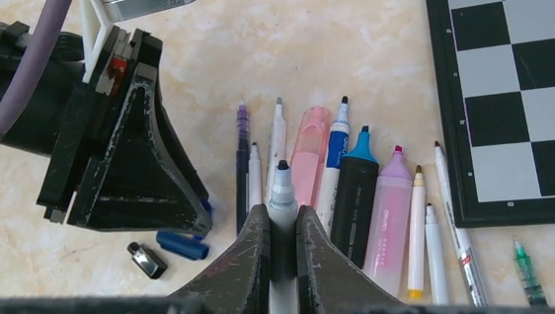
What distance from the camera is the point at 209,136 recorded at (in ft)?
1.157

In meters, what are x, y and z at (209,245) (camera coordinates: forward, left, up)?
(0.322, 0.050, -0.066)

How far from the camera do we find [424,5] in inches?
13.13

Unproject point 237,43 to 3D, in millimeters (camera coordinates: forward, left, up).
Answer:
(374, 34, 98)

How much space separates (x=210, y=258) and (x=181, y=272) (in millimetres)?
25

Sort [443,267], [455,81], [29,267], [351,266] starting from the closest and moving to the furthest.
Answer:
[351,266] < [443,267] < [455,81] < [29,267]

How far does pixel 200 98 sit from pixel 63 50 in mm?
146

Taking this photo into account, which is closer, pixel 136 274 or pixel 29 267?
pixel 136 274

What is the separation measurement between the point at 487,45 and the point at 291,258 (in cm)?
23.8

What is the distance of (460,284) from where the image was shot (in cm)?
26.2

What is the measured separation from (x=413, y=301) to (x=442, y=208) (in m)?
0.064

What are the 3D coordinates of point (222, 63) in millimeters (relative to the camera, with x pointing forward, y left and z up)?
(372, 47, 81)

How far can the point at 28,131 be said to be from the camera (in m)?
0.221

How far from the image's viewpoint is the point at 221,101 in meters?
0.360

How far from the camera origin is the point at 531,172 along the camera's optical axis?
0.253 meters

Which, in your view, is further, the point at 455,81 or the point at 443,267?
the point at 455,81

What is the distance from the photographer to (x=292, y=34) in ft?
1.185

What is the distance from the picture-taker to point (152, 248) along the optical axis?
335 mm

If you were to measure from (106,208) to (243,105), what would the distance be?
139 millimetres

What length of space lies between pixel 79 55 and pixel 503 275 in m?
0.279

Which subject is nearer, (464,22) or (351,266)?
(351,266)

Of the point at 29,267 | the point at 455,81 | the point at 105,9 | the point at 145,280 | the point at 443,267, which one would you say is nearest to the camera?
the point at 105,9

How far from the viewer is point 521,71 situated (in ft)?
0.899
